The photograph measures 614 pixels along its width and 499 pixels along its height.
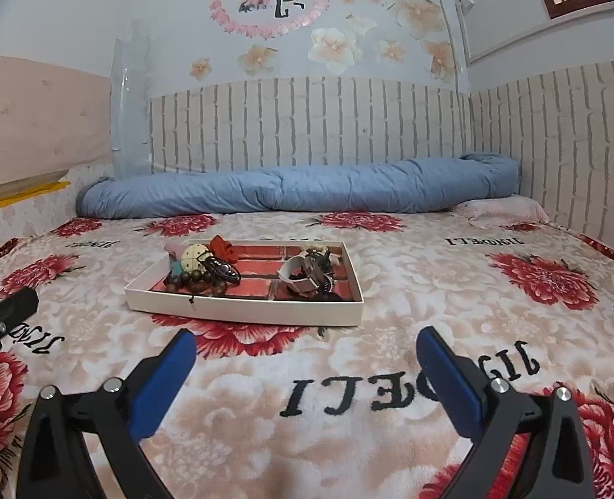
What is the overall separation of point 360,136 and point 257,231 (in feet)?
2.901

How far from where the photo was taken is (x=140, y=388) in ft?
0.211

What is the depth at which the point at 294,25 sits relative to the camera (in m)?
1.067

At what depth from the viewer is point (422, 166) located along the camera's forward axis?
957 millimetres

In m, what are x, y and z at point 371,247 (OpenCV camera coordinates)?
(0.137, -0.004, 0.557)

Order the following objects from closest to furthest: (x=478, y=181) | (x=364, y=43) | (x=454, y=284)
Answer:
(x=454, y=284)
(x=478, y=181)
(x=364, y=43)

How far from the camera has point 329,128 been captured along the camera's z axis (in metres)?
1.268

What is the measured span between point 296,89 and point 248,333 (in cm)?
128.2

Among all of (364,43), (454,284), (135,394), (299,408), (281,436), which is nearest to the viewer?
(135,394)

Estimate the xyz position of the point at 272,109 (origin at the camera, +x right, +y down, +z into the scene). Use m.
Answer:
(-0.177, -0.717, 1.234)

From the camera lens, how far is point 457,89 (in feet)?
3.798

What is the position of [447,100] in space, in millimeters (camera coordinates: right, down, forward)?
(792, -835, 1187)

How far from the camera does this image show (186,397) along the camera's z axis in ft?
0.656

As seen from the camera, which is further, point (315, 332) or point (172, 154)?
point (172, 154)

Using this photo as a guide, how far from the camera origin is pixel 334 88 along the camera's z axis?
1195 millimetres

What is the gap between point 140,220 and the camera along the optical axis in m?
0.928

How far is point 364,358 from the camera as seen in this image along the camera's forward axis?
26.3 centimetres

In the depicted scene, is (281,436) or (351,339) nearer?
(281,436)

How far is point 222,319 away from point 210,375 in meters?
0.095

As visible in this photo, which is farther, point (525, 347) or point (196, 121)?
point (196, 121)

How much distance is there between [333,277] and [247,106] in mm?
1157

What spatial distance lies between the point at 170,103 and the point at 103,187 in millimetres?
604

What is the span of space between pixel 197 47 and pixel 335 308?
5.159 feet
